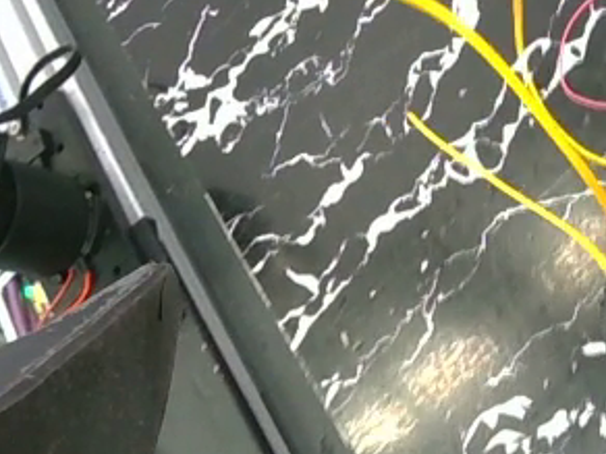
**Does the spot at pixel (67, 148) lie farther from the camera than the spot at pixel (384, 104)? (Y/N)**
Y

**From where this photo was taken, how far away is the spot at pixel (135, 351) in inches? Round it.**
5

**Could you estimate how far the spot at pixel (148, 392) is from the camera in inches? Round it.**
5

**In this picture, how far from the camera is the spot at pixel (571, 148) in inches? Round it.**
14

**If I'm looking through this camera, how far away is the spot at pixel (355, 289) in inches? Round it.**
16

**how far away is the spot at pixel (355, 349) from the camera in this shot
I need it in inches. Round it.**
16

